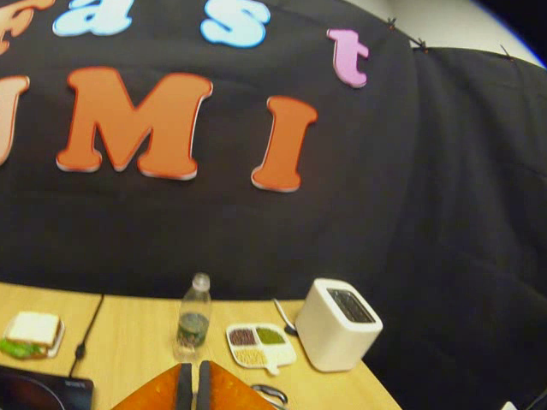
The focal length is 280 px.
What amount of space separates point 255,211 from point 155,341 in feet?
1.348

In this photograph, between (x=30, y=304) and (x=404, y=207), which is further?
(x=404, y=207)

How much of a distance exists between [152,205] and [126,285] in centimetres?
25.9

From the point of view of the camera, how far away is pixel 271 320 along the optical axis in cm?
59.5

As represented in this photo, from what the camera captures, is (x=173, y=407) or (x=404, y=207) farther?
(x=404, y=207)

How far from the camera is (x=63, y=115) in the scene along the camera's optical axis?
426mm

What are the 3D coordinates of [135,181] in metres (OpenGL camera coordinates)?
(-0.297, 0.068, -0.539)

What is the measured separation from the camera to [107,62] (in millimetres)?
432

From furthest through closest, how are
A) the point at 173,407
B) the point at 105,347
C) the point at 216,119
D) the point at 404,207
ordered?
the point at 404,207
the point at 216,119
the point at 105,347
the point at 173,407

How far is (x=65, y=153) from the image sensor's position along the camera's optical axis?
449 millimetres

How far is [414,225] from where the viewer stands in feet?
2.718

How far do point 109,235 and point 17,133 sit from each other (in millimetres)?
369

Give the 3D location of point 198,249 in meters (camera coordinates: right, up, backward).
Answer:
(-0.186, -0.125, -0.644)

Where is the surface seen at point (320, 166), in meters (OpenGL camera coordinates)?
(0.124, 0.113, -0.690)

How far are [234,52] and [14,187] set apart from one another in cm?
62.4

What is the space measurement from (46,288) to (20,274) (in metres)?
0.090

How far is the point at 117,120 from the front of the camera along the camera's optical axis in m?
0.481

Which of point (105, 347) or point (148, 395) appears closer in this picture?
point (148, 395)

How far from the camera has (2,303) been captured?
31.9 centimetres

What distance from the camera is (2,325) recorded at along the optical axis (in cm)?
26.5

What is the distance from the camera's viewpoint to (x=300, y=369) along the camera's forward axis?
43.8 cm

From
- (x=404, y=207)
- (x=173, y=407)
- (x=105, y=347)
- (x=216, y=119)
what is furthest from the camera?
(x=404, y=207)

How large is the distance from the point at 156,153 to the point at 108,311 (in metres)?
0.407
